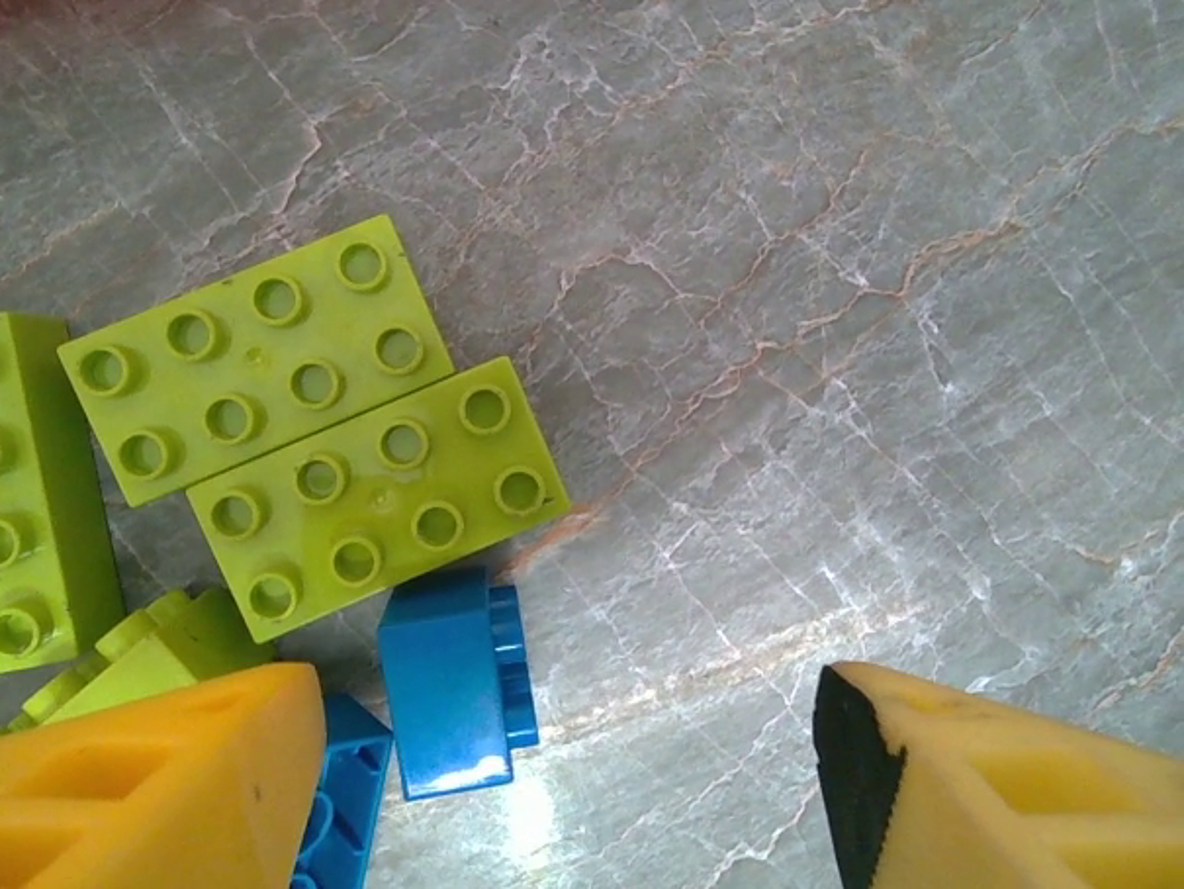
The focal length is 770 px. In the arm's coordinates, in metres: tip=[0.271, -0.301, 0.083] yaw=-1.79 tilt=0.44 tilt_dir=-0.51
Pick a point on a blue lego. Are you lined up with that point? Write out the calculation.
Blue lego: pixel (451, 629)
Going straight down, the gripper lands at: (521, 587)
Gap right in the picture ≈ -0.014 m
Gap up in the picture ≈ -0.001 m
Picture right, in the arm's axes = (cos(yaw), sin(yaw)) = (cos(-1.79), sin(-1.79)) = (-0.217, -0.976)
Picture up, in the arm's axes = (-sin(yaw), cos(yaw)) = (0.976, -0.217)
Move = gap right × picture right + gap up × picture up = -0.014 × (-0.217, -0.976) + (-0.001) × (0.976, -0.217) = (0.002, 0.014) m
New position = tip + move = (0.271, -0.301) + (0.002, 0.014) = (0.273, -0.287) m
Length of the move = √(0.002² + 0.014²) = 0.014 m
Lined up (within 0.02 m)? 0.014 < 0.02, so yes
